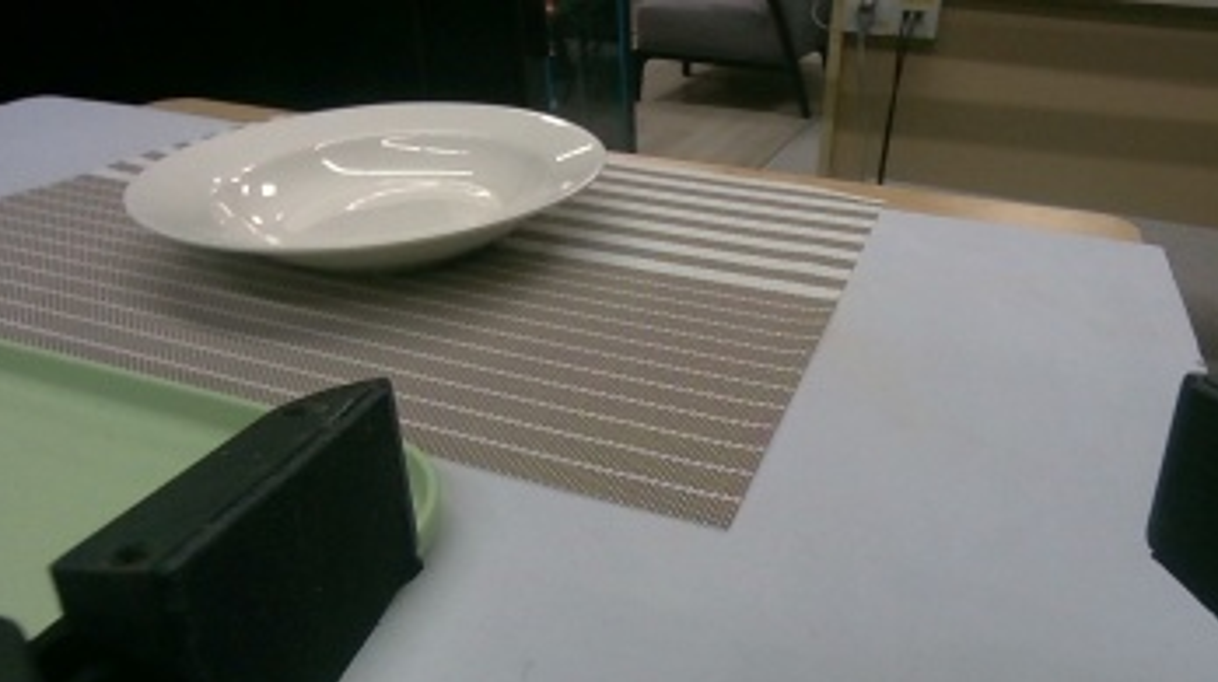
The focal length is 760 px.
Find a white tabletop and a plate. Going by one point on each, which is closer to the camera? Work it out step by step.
White tabletop: pixel (796, 421), depth ≈ 26.3 cm
Plate: pixel (365, 173), depth ≈ 42.1 cm
Depths: 26.3 < 42.1
Closer to the camera: white tabletop
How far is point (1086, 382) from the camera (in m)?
0.28
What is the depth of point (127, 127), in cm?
52.5
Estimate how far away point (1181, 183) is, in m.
1.40
